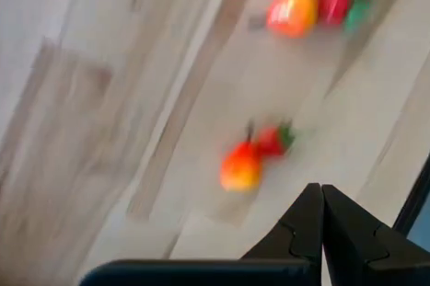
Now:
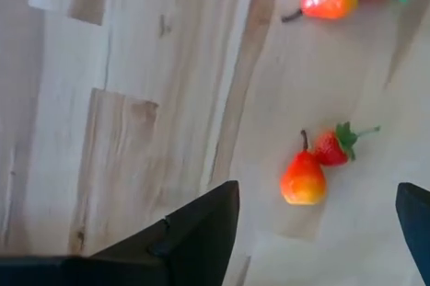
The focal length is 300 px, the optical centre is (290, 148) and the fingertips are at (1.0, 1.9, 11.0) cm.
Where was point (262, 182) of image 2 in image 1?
[204, 165]
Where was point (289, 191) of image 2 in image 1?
[229, 175]
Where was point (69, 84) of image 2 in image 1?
[20, 31]
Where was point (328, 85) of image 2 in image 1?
[278, 87]
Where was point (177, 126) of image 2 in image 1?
[129, 98]
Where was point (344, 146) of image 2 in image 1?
[285, 140]
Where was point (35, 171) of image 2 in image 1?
out of view
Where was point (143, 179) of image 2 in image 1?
[82, 143]
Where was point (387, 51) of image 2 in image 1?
[330, 71]
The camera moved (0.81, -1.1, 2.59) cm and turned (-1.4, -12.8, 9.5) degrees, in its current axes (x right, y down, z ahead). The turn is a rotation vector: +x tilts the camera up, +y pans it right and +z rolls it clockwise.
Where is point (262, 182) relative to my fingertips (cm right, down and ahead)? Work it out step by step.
Same point in image 1: (204, 165)
Lens distortion: small
With the camera's turn undone = (204, 165) rotated by (1.4, 12.8, -9.5) degrees = (276, 165)
Shift in y = 165 − 182 = -17 px
Pixels from centre = 165 − 148 = 17 px
Depth = (focal length × move down − pixels from centre × move ahead) ÷ shift = (300 × (-1.1) − 17 × 2.59) ÷ (-17) = (-330 − 44.03) ÷ (-17) = -374.03 ÷ (-17) = 22.0 cm
Right of the camera = (x − centre x) × depth ÷ focal length = (262 − 290) × 22.0 ÷ 300 = -2.1 cm
Down from the camera = (y − centre y) × depth ÷ focal length = (182 − 148) × 22.0 ÷ 300 = 2.5 cm
Offset = (right, down, depth) − fingertips = (-2.1, 2.5, 22.0) − (1.0, 1.9, 11.0) = (-3.1, 0.6, 11.0) cm
If I closed now, would that point be between the fingertips? no
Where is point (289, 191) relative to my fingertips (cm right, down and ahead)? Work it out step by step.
Same point in image 1: (229, 175)
Lens distortion: small
With the camera's turn undone = (229, 175) rotated by (1.4, 12.8, -9.5) degrees = (301, 171)
Shift in y = 171 − 191 = -20 px
Pixels from centre = 171 − 148 = 23 px
Depth = (focal length × move down − pixels from centre × move ahead) ÷ shift = (300 × (-1.1) − 23 × 2.59) ÷ (-20) = (-330 − 59.57) ÷ (-20) = -389.57 ÷ (-20) = 19.5 cm
Right of the camera = (x − centre x) × depth ÷ focal length = (289 − 290) × 19.5 ÷ 300 = -0.1 cm
Down from the camera = (y − centre y) × depth ÷ focal length = (191 − 148) × 19.5 ÷ 300 = 2.8 cm
Offset = (right, down, depth) − fingertips = (-0.1, 2.8, 19.5) − (1.0, 1.9, 11.0) = (-1.1, 0.9, 8.5) cm
If I closed now, would that point be between the fingertips? no
